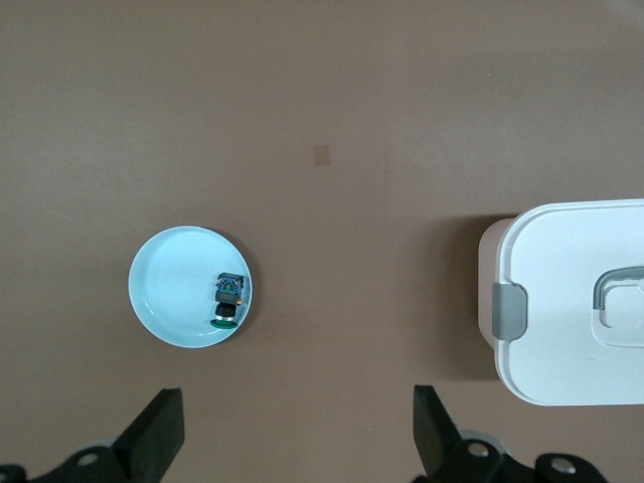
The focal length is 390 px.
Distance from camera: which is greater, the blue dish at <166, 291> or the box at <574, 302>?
The blue dish

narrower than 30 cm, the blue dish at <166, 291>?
Yep

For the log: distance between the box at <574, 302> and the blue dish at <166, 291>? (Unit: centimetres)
About 54.4 cm

